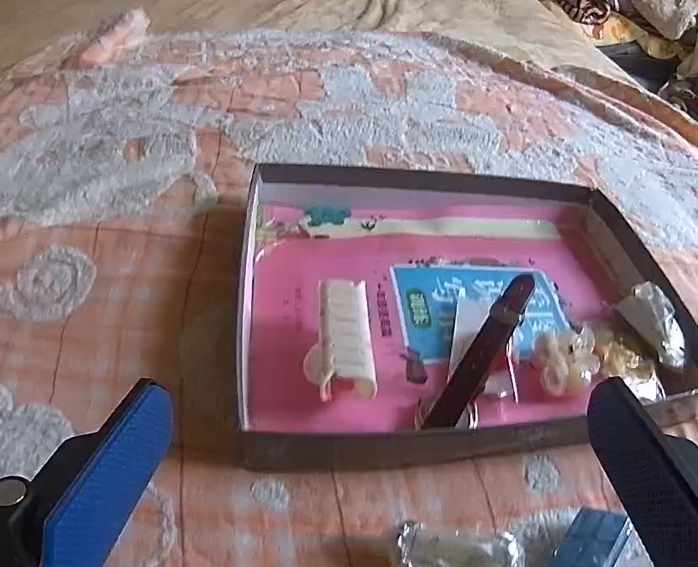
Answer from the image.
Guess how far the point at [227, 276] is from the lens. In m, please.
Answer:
0.339m.
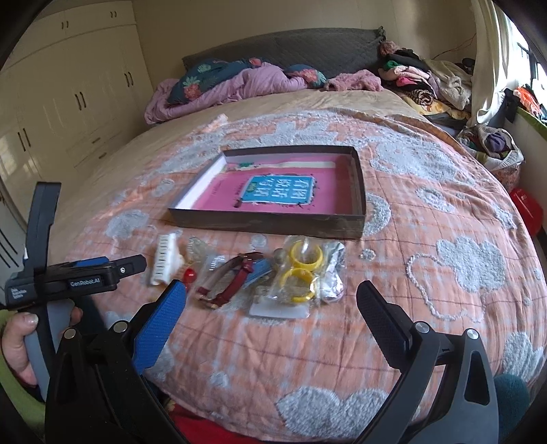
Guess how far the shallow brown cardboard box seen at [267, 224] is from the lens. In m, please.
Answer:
0.285m.
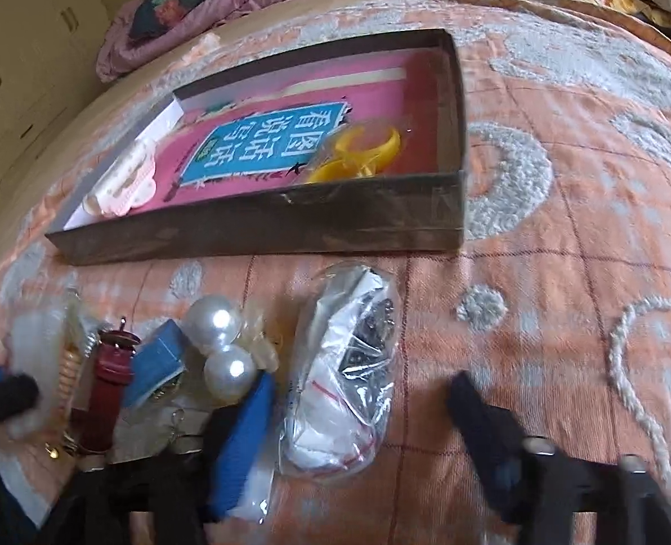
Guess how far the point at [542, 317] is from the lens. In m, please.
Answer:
0.110m.
